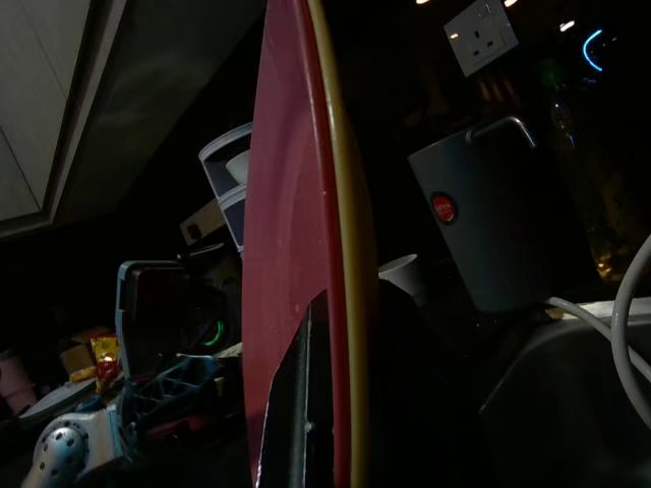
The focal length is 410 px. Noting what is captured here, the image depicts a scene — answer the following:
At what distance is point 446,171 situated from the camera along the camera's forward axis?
1.712 ft

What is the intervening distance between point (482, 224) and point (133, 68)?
2.348 feet

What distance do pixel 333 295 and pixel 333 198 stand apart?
0.047 ft

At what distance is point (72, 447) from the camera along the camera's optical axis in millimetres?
320

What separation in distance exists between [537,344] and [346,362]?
51.8cm

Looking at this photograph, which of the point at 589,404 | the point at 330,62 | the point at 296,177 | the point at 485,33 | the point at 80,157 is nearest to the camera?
the point at 330,62

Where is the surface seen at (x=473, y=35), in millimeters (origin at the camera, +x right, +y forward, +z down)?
(213, 594, -289)

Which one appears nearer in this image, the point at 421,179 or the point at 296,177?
the point at 296,177

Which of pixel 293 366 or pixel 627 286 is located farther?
pixel 627 286

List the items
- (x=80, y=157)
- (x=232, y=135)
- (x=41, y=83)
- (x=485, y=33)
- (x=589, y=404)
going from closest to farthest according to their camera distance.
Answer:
(x=589, y=404) < (x=485, y=33) < (x=232, y=135) < (x=41, y=83) < (x=80, y=157)

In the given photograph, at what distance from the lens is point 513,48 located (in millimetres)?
565

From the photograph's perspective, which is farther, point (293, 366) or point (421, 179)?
point (421, 179)

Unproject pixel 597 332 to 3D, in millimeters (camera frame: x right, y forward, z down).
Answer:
(315, 473, 116)

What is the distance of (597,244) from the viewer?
1.635ft

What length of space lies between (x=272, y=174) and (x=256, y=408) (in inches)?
4.40

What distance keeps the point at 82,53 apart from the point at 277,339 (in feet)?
2.633

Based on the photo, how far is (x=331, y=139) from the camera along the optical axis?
0.199 ft

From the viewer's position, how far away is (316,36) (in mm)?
64

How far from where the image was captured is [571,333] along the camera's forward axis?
1.605 ft

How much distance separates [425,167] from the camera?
1.782 feet

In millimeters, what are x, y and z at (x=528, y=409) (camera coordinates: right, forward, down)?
(225, 453, 196)

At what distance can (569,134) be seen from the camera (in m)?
0.476

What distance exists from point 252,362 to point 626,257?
1.586ft
